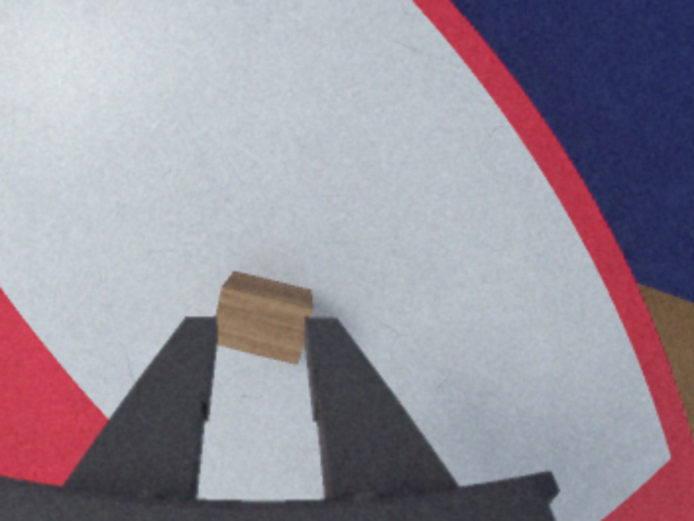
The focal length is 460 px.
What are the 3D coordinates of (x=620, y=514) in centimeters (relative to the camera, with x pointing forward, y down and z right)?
(28.1, 19.3, 22.5)

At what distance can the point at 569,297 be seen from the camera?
0.240 meters

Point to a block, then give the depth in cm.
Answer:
[264, 317], 18.7 cm

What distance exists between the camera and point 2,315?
21.2 cm

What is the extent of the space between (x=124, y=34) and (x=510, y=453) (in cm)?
32.1

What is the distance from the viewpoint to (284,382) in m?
0.231

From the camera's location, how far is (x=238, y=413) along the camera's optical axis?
232mm

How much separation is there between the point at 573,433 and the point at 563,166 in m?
0.163

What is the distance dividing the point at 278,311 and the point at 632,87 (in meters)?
0.624

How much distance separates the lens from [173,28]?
0.644ft

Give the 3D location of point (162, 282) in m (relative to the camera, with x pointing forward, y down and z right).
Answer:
(0.216, 0.011, -0.092)

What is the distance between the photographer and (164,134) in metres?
0.205

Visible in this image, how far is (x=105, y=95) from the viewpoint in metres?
0.198

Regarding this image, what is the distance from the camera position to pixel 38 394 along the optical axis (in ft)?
0.727
